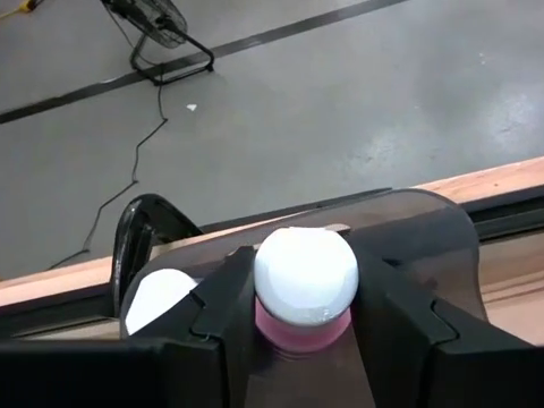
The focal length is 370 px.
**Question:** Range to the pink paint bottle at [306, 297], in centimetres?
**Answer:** 8.8cm.

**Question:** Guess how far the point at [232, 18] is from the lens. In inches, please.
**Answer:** 67.1in.

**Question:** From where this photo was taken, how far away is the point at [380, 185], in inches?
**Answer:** 45.8in.

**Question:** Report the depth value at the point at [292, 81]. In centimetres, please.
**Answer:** 144.7cm.

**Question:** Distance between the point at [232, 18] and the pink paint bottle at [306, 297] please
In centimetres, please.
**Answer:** 185.3cm.

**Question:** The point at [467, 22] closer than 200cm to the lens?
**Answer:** Yes.

